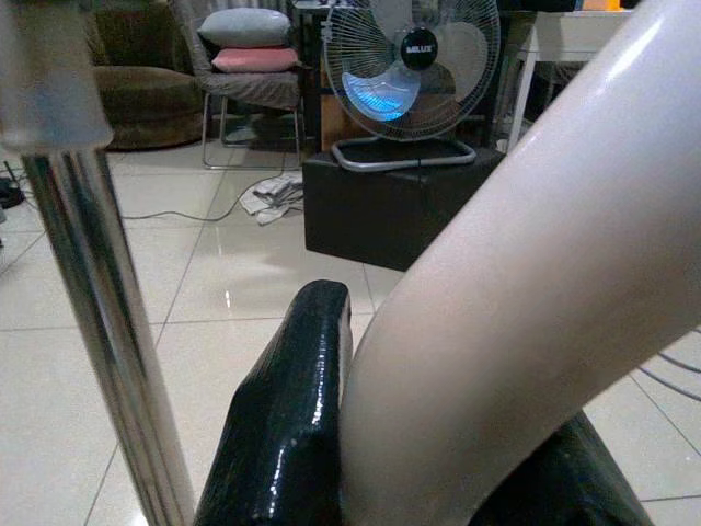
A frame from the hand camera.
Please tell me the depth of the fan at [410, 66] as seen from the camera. 100.7cm
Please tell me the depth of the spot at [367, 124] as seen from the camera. 109.2cm
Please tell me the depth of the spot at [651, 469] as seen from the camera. 74.6cm
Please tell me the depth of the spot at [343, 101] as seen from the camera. 107.2cm
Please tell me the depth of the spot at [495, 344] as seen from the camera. 6.3cm
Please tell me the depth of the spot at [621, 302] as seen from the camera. 6.0cm
